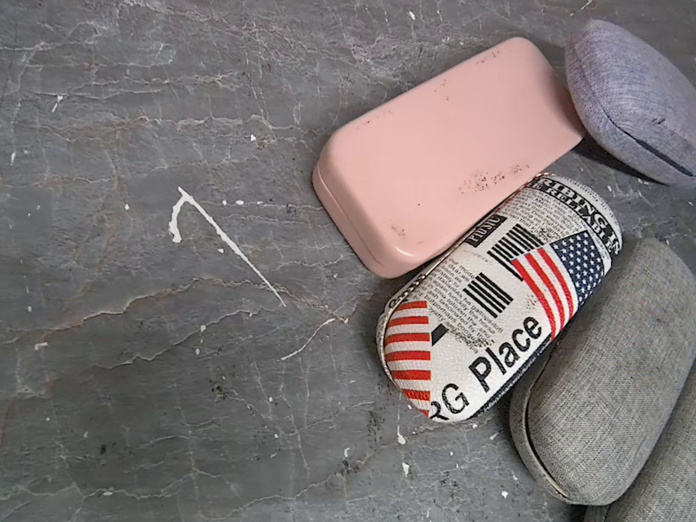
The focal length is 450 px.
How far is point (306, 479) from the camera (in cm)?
19.1
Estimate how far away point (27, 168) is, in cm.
18.8
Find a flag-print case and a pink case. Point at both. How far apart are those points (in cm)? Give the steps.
Flag-print case: pixel (469, 322), depth ≈ 19.5 cm
Pink case: pixel (429, 159), depth ≈ 21.2 cm
Offset in the image plane ≈ 7.4 cm
Depth offset = 21.2 - 19.5 = 1.7 cm
Distance = √(offset in the image plane² + depth offset²) = √(7.4² + 1.7²) = 7.6 cm
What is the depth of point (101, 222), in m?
0.191
